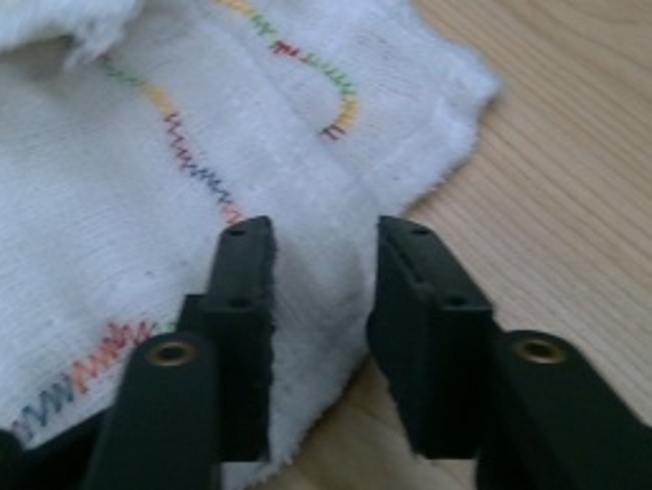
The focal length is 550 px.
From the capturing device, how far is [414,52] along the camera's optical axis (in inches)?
5.67

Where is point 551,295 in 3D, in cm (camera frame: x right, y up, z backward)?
(4.8, -1.1, -12.3)

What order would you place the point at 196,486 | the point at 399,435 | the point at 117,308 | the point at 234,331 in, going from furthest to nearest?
the point at 399,435 > the point at 117,308 > the point at 234,331 > the point at 196,486

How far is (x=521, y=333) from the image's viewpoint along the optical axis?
71 mm

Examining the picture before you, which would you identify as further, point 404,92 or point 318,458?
point 404,92

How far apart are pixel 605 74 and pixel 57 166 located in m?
0.135

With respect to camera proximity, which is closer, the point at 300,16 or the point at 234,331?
the point at 234,331

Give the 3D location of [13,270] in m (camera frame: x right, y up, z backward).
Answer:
(-0.051, -0.004, -0.086)

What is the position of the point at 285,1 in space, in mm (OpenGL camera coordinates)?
(-11, 65, -145)

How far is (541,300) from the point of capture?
0.123m

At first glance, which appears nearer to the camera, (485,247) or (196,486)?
(196,486)

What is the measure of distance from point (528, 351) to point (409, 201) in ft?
0.205

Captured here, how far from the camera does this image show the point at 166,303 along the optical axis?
0.091 m

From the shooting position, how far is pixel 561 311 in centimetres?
12.2

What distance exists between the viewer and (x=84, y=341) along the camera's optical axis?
86mm

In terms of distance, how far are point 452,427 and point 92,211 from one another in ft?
0.221

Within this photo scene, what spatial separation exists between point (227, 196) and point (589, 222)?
3.30 inches

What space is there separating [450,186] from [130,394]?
3.68 inches

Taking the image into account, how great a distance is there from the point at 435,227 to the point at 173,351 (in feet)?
0.251

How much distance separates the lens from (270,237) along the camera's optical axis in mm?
89

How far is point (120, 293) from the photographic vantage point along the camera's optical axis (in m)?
0.090

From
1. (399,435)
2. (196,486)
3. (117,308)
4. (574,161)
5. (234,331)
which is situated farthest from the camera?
(574,161)

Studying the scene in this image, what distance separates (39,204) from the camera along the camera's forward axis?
0.091 metres
